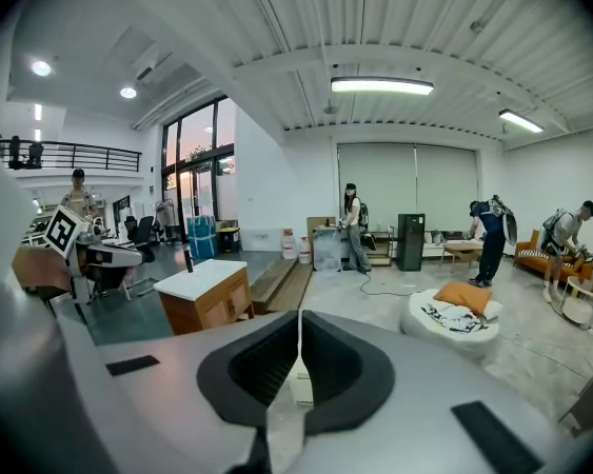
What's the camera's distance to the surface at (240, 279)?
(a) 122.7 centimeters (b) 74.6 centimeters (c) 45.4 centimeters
a
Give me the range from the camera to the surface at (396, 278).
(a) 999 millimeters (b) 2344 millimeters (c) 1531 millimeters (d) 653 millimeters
b
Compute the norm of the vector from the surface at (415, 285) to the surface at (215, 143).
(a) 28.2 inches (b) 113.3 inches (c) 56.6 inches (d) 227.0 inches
d
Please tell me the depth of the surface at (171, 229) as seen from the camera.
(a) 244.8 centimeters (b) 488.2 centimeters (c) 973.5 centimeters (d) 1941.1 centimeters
b
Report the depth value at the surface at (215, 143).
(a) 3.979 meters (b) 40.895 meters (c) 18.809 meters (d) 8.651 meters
a
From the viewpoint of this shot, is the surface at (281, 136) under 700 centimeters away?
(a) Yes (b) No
a
